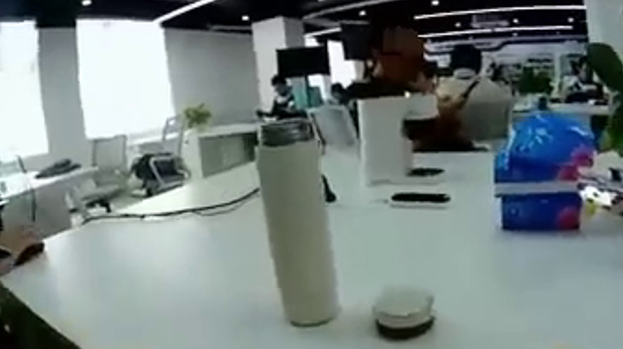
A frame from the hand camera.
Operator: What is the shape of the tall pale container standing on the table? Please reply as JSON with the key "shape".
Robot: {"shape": "cylinder"}
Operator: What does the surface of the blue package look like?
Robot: It is a bright blue with pinkish-red patches on it.
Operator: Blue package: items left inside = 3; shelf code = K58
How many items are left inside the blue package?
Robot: There are 3 items left inside the blue package.
Operator: Let me know whether the cup @ column 294, row 224 exceeds 3 inches in width. Write 1 for yes and 0 for no.
Robot: 0
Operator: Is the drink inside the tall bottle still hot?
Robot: I can't tell from the photo whether there's anything hot inside it.
